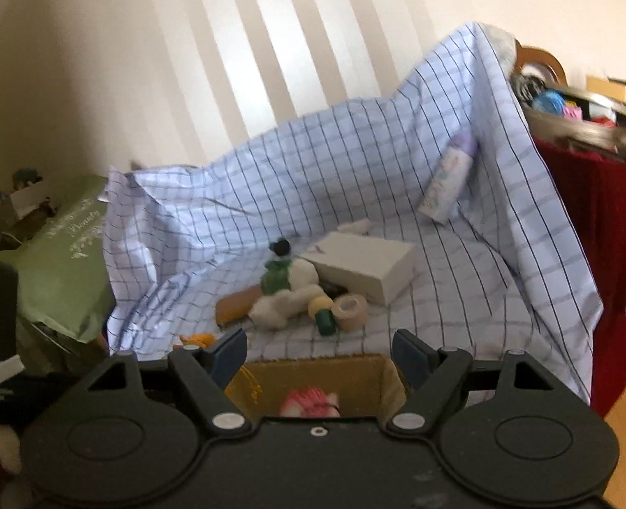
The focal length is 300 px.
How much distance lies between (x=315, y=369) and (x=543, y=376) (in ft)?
1.05

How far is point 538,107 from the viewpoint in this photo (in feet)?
1.13

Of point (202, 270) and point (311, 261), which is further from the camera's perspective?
point (202, 270)

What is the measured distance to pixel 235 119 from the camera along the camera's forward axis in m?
0.68

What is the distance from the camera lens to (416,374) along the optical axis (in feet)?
0.33

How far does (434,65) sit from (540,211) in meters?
0.41

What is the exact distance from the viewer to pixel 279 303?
1.400 ft

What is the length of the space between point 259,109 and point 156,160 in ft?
1.05

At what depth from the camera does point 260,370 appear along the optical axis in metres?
0.37

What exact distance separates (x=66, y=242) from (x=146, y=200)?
0.24 m

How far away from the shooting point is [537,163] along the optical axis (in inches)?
12.06

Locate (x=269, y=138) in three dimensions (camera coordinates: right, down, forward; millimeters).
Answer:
(-99, -259, 649)

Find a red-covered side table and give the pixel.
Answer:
(601, 201)

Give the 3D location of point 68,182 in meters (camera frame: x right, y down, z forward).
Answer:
(-0.835, -0.247, 0.779)

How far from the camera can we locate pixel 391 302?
414mm

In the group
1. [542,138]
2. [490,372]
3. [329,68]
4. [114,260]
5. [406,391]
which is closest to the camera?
[490,372]

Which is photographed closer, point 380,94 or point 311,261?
point 311,261

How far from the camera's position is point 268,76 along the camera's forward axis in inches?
24.80
